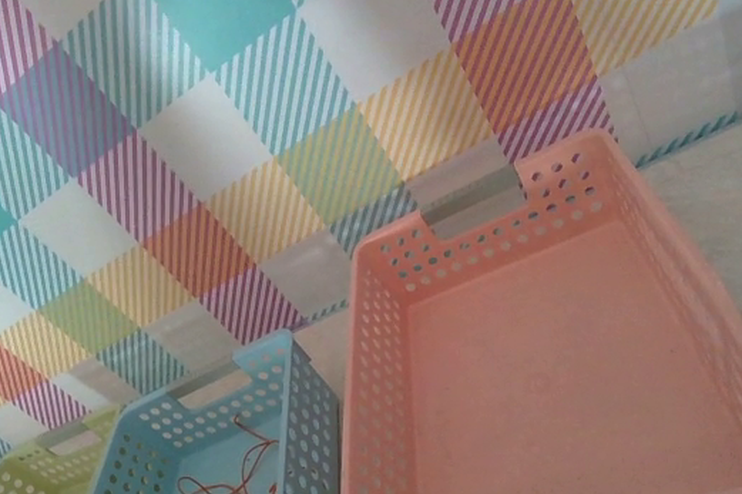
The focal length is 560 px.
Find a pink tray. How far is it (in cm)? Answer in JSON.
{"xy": [509, 355], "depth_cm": 41.8}
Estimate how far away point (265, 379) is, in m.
0.495
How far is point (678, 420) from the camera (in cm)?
31.7
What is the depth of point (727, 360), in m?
0.280
